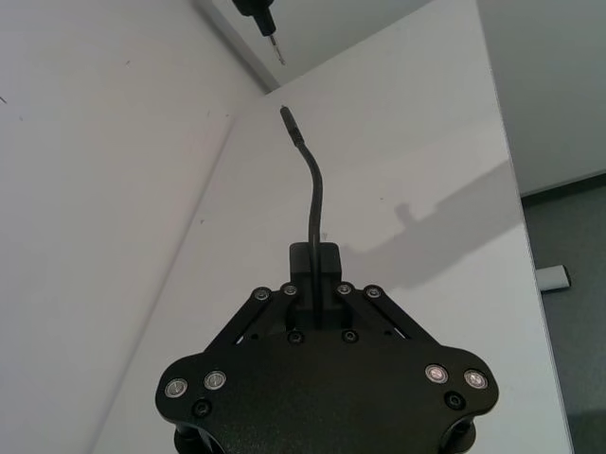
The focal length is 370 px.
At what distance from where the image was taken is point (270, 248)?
509 millimetres

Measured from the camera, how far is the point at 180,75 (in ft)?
2.589

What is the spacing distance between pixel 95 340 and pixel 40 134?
0.303 m

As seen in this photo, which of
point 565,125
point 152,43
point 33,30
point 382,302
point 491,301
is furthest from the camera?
point 565,125

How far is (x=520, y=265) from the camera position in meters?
0.308

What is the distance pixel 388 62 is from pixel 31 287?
648 mm

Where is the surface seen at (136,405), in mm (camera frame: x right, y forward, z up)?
(-199, 444, -213)

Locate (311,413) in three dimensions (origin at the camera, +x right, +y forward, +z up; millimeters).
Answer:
(2, 90, -45)

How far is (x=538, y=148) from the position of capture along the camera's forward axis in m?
1.008

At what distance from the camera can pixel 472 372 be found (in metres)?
0.101

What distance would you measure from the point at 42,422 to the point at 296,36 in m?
0.812

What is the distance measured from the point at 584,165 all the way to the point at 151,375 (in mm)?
1172

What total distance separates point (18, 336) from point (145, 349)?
145 mm

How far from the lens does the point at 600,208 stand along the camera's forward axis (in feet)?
3.598

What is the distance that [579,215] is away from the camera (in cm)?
111.7

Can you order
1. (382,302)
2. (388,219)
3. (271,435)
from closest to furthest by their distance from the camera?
(271,435) < (382,302) < (388,219)

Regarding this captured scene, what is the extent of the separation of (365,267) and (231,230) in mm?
268

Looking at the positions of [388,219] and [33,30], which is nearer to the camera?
[388,219]

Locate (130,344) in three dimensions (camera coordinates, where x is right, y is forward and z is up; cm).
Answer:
(-25.6, 55.1, -17.3)

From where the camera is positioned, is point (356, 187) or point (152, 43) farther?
point (152, 43)

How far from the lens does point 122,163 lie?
0.626m

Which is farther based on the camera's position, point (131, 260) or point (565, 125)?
point (565, 125)

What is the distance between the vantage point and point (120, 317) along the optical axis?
55.4 cm
